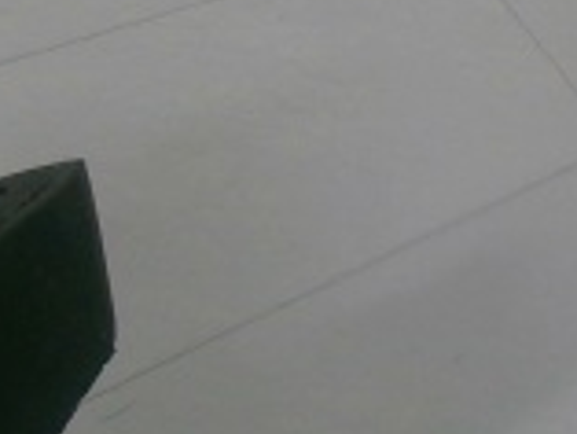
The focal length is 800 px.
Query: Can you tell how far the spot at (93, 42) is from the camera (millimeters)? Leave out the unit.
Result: 228
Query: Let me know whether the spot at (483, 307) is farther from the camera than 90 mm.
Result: Yep
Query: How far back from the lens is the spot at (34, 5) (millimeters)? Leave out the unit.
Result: 233
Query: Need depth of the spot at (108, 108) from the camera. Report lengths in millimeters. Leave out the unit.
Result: 217
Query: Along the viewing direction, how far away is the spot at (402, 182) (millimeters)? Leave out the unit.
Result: 208
